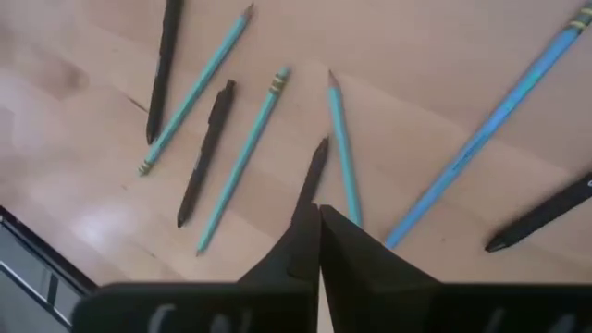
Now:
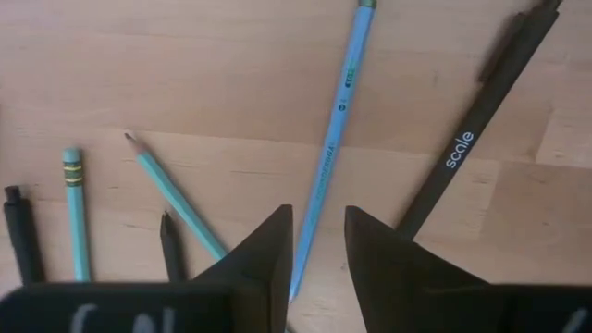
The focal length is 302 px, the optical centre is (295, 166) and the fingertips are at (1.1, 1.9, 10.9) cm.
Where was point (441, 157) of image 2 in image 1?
[584, 178]
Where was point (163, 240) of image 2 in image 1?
[314, 156]
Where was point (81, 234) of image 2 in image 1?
[258, 130]
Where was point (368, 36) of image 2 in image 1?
[562, 55]
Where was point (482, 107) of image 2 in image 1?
out of view
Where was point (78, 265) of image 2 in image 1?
[241, 155]
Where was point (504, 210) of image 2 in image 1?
out of view
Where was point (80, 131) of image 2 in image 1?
[298, 57]
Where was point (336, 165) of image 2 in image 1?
[479, 151]
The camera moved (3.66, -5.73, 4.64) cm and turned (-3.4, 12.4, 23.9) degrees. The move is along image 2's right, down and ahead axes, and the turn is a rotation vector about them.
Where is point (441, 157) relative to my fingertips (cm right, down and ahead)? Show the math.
In image 1: (584, 178)
Lens distortion: small
Corrected for the turn = (584, 178) rotated by (3.4, -12.4, -23.9) degrees = (463, 71)
Shift in y = 71 − 157 = -86 px
Pixels from centre = 71 − 166 = -95 px
Depth = (focal length × move down − pixels from centre × move ahead) ÷ shift = (302 × (-5.73) − (-95) × 4.64) ÷ (-86) = (-1730.46 − (-440.8)) ÷ (-86) = -1289.66 ÷ (-86) = 15.0 cm
Right of the camera = (x − centre x) × depth ÷ focal length = (441 − 295) × 15.0 ÷ 302 = 7.3 cm
Down from the camera = (y − centre y) × depth ÷ focal length = (157 − 166) × 15.0 ÷ 302 = -0.4 cm
Offset = (right, down, depth) − fingertips = (7.3, -0.4, 15.0) − (1.1, 1.9, 10.9) = (6.2, -2.3, 4.1) cm
Between the fingers? no
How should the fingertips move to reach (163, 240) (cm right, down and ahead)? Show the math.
In image 1: (314, 156)
Lens distortion: small
Corrected for the turn = (314, 156) rotated by (3.4, -12.4, -23.9) degrees = (241, 145)
Shift in y = 145 − 240 = -95 px
Pixels from centre = 145 − 166 = -21 px
Depth = (focal length × move down − pixels from centre × move ahead) ÷ shift = (302 × (-5.73) − (-21) × 4.64) ÷ (-95) = (-1730.46 − (-97.44)) ÷ (-95) = -1633.02 ÷ (-95) = 17.2 cm
Right of the camera = (x − centre x) × depth ÷ focal length = (163 − 295) × 17.2 ÷ 302 = -7.5 cm
Down from the camera = (y − centre y) × depth ÷ focal length = (240 − 166) × 17.2 ÷ 302 = 4.2 cm
Offset = (right, down, depth) − fingertips = (-7.5, 4.2, 17.2) − (1.1, 1.9, 10.9) = (-8.6, 2.3, 6.3) cm
Between the fingers? no
